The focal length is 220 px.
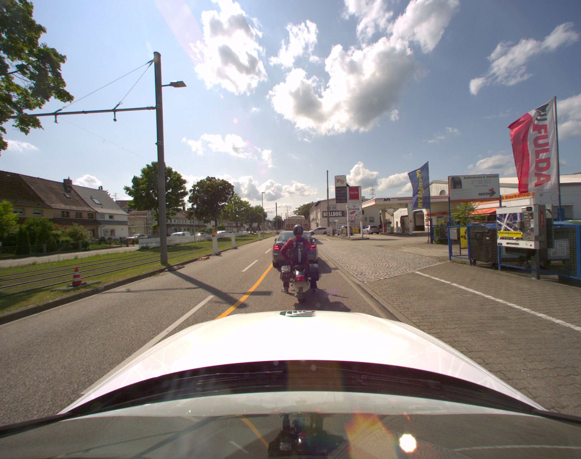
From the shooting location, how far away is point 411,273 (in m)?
6.57

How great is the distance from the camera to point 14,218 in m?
21.4

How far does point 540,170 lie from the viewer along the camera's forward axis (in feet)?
28.0

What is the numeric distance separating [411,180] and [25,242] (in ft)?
108

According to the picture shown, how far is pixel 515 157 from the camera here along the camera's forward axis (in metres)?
8.74

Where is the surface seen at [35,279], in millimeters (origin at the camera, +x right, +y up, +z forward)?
(-9836, -1931, 8249)

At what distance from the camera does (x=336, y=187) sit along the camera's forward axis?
83.9 ft

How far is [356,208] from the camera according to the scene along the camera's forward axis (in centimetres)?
2558

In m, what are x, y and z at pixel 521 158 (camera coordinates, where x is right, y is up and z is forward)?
(8.97, 2.73, 8.61)

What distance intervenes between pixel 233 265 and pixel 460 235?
363 inches

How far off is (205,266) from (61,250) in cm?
2354

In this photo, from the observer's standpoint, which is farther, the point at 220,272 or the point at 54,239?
the point at 54,239

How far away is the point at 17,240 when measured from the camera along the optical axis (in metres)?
22.1

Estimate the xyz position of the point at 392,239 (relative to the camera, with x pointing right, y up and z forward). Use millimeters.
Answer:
(10127, -1118, 22535)

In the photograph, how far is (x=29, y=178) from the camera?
30933 millimetres

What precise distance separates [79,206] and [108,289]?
134ft

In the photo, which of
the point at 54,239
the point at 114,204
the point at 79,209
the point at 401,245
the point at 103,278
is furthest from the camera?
the point at 114,204

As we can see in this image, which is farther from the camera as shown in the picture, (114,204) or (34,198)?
(114,204)

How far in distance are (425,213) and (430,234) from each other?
2484 cm

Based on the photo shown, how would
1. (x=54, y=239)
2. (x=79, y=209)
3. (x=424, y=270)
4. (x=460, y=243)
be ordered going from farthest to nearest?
(x=79, y=209) > (x=54, y=239) > (x=460, y=243) > (x=424, y=270)

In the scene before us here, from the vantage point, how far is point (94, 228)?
36.0 meters

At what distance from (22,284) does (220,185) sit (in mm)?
33845

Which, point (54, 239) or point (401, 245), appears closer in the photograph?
point (401, 245)
